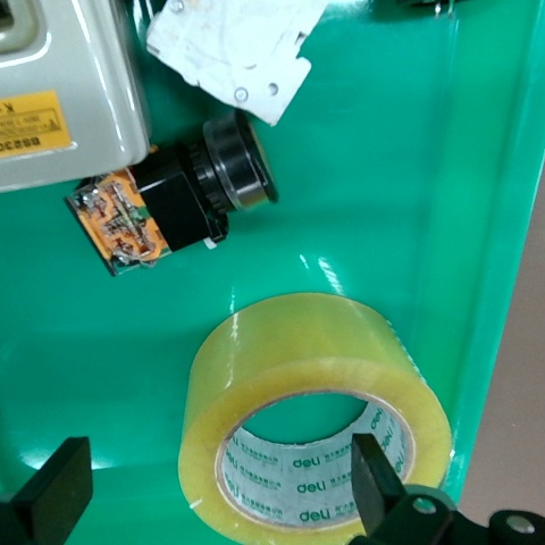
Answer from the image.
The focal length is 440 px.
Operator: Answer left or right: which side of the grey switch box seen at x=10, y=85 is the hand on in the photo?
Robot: Right.
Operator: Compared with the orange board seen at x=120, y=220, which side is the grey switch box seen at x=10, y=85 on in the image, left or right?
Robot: Left.
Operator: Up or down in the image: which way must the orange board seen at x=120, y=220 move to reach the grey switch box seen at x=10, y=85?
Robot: Up.
